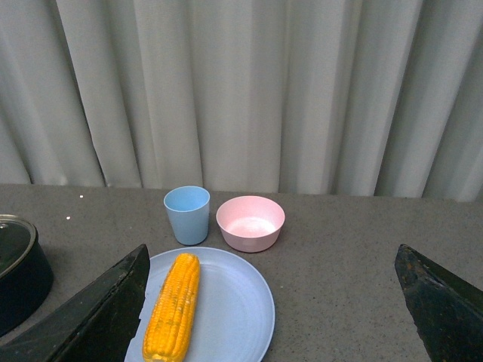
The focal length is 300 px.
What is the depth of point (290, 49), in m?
0.553
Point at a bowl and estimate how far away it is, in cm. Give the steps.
Location: (250, 222)
Opposite edges: (217, 223), (283, 223)
Span in pixels = 283 - 217 = 66 px
Actual span ≈ 11.5 cm
Depth = focal length × actual span / span in pixels = 300 × 11.5 / 66 = 52.3 cm
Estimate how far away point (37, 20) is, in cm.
51.4
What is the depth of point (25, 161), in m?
0.713
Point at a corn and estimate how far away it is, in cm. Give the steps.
Location: (172, 308)
Opposite edges: (154, 305), (194, 312)
Span in pixels = √((194 - 154)² + (312 - 305)²) = 41 px
Actual span ≈ 4.9 cm
Depth = focal length × actual span / span in pixels = 300 × 4.9 / 41 = 35.9 cm
